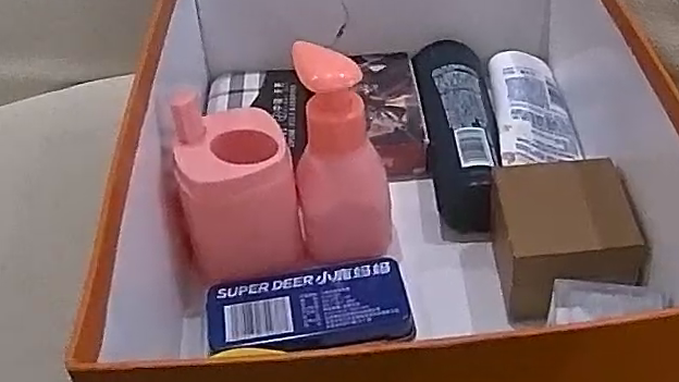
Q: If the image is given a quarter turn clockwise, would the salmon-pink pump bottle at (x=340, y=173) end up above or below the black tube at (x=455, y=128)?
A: Above
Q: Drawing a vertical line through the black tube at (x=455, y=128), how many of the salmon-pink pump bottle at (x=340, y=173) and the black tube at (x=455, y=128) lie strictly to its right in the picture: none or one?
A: None
